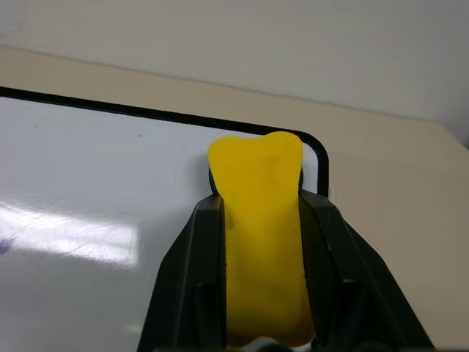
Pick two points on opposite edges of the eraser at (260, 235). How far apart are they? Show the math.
Real span ≈ 6.6 cm
Opposite edges: (254, 137), (267, 335)
Apparent span = √((267 - 254)² + (335 - 137)²) = 198 px
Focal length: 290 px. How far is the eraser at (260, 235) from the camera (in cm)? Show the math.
Depth = focal length × real span / apparent span = 290 × 6.6 / 198 = 9.7 cm
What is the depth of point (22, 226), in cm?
10.1
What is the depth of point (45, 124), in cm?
12.0
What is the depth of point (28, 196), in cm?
10.6
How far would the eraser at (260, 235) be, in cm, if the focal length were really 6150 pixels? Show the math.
Depth = focal length × real span / apparent span = 6150 × 6.6 / 198 = 205.0 cm
